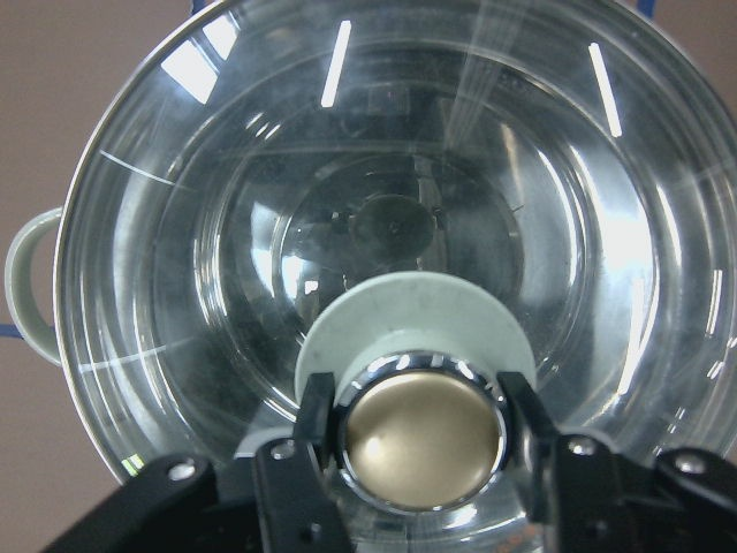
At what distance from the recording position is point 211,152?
20.7 centimetres

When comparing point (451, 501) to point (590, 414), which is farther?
point (590, 414)

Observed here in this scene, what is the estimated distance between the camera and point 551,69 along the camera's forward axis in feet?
0.644

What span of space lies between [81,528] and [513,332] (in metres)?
0.118

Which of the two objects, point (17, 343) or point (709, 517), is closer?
point (709, 517)

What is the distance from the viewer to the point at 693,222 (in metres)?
0.195

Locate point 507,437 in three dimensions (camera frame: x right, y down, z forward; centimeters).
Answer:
(3.3, 4.1, 13.6)

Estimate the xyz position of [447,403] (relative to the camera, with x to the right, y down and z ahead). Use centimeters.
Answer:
(1.7, 3.2, 13.6)

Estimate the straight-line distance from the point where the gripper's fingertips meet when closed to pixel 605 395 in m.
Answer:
0.110

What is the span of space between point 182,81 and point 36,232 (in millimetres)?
80

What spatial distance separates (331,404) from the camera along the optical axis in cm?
14.0

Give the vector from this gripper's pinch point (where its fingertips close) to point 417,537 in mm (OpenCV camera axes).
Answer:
(5, 72, 67)

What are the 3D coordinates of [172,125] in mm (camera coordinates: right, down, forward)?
(-71, -52, 187)

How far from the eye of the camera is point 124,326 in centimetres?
20.6

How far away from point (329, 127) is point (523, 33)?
0.086 metres

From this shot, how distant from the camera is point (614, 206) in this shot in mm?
219

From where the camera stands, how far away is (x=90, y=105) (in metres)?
0.303

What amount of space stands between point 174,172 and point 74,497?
0.299 m

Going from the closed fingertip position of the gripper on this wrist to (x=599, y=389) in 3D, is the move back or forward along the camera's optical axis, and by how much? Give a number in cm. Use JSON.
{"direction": "forward", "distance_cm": 7.2}

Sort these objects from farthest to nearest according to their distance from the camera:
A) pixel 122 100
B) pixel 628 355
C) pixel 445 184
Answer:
pixel 445 184 → pixel 628 355 → pixel 122 100

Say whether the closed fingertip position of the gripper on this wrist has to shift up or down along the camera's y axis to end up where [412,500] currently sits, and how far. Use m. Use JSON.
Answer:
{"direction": "down", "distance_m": 0.019}

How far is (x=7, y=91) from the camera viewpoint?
0.302 meters

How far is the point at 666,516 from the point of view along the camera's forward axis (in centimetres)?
9.8

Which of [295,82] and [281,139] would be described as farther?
[281,139]

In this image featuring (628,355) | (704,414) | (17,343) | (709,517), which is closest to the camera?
(709,517)

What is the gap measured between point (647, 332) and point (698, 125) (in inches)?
3.22

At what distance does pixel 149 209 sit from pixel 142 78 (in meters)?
0.047
